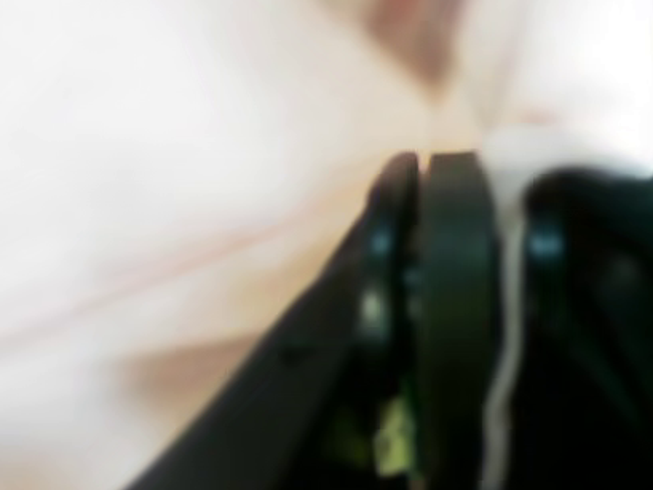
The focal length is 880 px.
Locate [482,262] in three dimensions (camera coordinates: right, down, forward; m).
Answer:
(0.017, 0.002, 0.092)

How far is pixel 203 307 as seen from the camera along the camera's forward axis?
5.11 inches

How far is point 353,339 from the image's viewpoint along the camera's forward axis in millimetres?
88

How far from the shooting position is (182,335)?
0.430 ft

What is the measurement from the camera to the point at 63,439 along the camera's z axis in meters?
0.138

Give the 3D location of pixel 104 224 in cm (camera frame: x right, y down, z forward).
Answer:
(-3.1, -0.3, 13.3)

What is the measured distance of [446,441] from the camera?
0.095m

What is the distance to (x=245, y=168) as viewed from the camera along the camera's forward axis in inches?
4.98

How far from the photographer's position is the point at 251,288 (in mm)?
127

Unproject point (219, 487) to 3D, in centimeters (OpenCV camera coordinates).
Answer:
(-0.8, 1.9, 7.0)

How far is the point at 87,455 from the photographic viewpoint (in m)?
0.137

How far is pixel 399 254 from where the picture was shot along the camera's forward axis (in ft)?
0.325
